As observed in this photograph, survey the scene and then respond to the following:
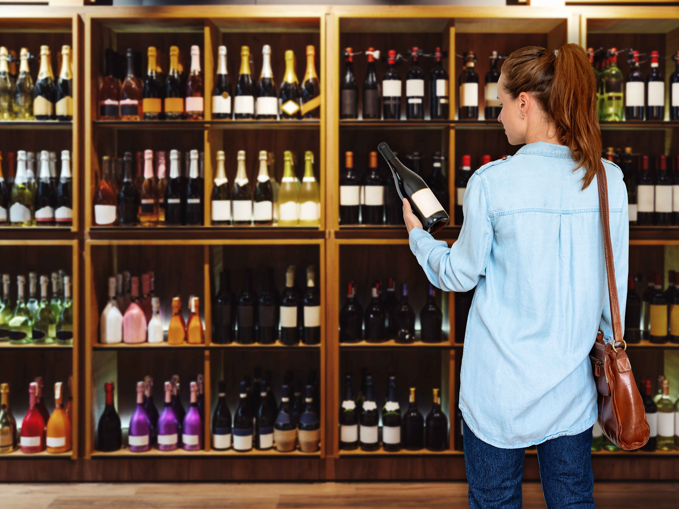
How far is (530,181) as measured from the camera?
1159 mm

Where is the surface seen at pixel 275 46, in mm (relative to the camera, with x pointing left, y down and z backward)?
(299, -975, -2820)

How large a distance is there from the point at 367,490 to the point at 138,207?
155 cm

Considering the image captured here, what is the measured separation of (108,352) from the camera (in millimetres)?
2770

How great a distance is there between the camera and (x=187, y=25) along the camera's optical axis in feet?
8.41

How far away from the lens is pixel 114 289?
8.54ft

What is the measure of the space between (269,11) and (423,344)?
1.53 meters

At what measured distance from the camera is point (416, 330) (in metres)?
2.85

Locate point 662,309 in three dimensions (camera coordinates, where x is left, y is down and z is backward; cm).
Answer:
(-138, 23, -262)

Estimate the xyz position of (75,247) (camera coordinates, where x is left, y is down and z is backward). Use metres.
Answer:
(1.10, -0.03, -2.48)

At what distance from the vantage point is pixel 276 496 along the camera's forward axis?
245 cm

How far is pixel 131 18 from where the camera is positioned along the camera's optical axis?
2499 mm

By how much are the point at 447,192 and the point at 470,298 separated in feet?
1.57

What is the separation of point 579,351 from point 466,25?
1.83 metres

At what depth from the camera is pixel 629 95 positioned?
256cm

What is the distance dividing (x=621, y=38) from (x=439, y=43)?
84 centimetres

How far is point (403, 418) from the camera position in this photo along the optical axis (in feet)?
8.70

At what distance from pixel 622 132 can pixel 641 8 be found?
1.79 feet
